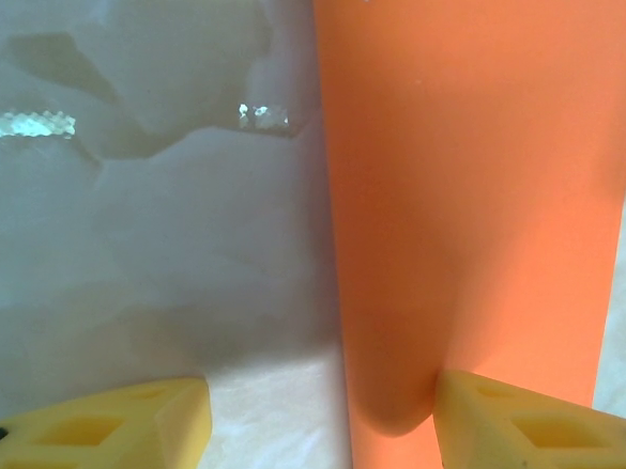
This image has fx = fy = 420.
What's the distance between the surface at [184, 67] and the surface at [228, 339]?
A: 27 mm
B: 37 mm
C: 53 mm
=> C
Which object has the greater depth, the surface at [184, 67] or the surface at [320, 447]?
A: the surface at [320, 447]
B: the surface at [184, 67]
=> A
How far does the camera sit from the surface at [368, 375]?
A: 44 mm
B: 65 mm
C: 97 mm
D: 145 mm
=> C
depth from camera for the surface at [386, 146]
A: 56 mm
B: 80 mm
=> B
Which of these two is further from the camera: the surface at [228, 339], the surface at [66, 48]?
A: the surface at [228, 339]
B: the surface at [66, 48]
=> A
